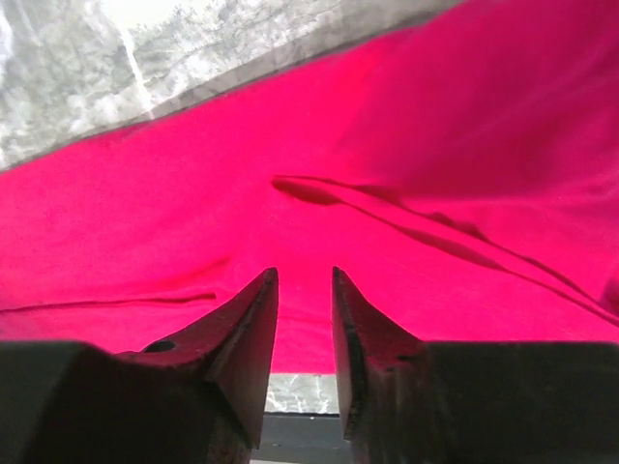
Question: How far away does the spot at (475, 123) sit from the point where this was shot?
A) 12.7 centimeters
B) 6.9 centimeters
Answer: A

Question: What's the distance from my viewpoint to the spot at (353, 97)?
A) 13.0 centimeters
B) 8.1 centimeters
Answer: A

Question: What's the distance from my viewpoint to the spot at (386, 209)?
A) 28.5 centimeters
B) 48.6 centimeters
C) 16.8 centimeters
Answer: C

Question: Looking at this photo, what's the depth of the spot at (253, 175)?
A) 17.3 centimeters
B) 10.2 centimeters
C) 6.1 centimeters
D) 3.6 centimeters
Answer: A

